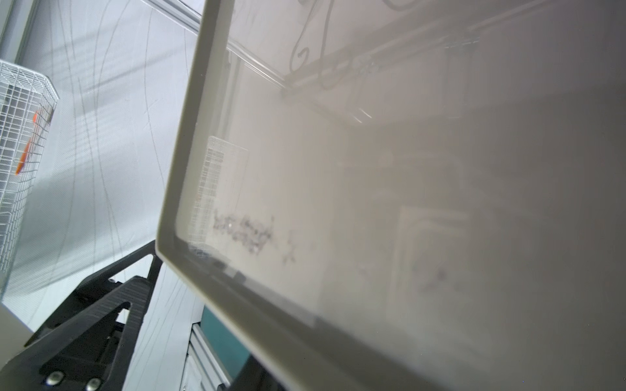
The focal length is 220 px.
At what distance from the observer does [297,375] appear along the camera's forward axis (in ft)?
0.208

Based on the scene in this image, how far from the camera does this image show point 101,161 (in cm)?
46.2

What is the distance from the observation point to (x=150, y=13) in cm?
48.4

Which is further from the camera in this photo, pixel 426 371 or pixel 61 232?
pixel 61 232

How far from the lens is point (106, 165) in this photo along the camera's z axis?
467mm

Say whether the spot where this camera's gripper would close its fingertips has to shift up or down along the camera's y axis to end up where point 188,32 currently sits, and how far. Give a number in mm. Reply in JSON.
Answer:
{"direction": "up", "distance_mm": 414}

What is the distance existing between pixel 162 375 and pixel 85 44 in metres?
0.727

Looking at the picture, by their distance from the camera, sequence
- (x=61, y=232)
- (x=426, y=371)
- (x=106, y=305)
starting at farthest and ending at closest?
(x=61, y=232) > (x=106, y=305) > (x=426, y=371)

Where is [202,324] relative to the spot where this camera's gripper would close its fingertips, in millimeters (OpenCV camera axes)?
(-289, 258, 460)

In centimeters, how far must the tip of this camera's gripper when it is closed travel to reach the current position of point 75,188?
60.9

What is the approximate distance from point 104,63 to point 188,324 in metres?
0.593

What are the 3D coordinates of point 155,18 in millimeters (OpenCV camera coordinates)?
(-357, -367, 491)

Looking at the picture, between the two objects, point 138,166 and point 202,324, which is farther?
point 202,324

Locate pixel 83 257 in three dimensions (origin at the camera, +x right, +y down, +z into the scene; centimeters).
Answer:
(-49.6, 12.8, 47.0)

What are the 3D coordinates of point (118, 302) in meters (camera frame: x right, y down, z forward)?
(-0.138, 0.071, 0.154)

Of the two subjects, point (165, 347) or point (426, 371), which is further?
point (165, 347)

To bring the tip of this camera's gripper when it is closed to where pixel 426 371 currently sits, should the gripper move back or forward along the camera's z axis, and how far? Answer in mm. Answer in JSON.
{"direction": "back", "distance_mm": 26}

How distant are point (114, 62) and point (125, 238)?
356mm

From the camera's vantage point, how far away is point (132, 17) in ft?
1.525

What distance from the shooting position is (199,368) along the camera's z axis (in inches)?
20.29

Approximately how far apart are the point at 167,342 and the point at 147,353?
43 millimetres

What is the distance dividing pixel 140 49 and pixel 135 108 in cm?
11.9

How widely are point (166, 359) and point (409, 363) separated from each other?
28.73 inches

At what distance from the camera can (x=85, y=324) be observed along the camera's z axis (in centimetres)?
14.3

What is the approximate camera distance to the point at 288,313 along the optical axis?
0.093m

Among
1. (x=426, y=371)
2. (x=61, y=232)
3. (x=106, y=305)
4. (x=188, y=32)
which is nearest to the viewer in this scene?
(x=426, y=371)

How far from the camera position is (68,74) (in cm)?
42.4
